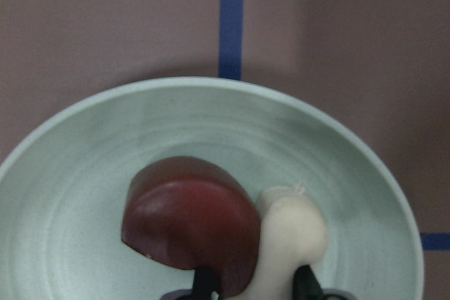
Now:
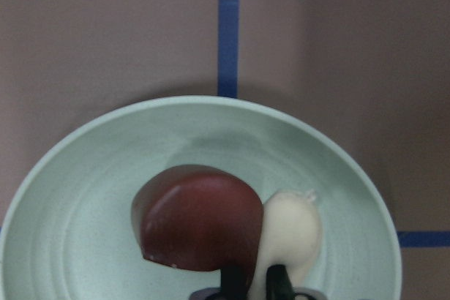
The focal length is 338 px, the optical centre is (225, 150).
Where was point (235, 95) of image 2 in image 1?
[239, 77]
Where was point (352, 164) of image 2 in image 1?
[372, 158]
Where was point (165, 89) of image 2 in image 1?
[158, 71]
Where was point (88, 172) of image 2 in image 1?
[72, 164]
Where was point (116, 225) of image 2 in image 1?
[104, 223]
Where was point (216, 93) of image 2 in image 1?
[216, 74]
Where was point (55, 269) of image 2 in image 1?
[37, 271]
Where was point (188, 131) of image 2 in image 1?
[184, 118]
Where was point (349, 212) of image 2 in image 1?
[365, 212]
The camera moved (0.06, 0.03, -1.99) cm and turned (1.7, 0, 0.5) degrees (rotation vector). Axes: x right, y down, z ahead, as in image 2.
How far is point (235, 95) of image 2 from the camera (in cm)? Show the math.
Match in image 1: (239, 77)
Lens distortion: small
With the camera's turn undone = (239, 77) rotated by (-1.7, 0, -0.5) degrees = (238, 87)
Disparity in y = 87 - 95 = -8 px, too small to triangulate
Depth ≈ 17.0 cm
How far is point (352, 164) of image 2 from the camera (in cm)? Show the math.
Match in image 1: (372, 158)
Lens distortion: small
With the camera's turn undone = (372, 158) rotated by (-1.7, 0, -0.5) degrees = (372, 167)
Disparity in x = 372 - 352 = 20 px
Pixels from centre = 372 - 225 = 147 px
Depth = (focal length × move right - pixels from centre × move ahead) / disparity = (338 × 0.06 - 147 × (-1.99)) / 20 = (20.28 - (-292.53)) / 20 = 312.81 / 20 = 15.6 cm
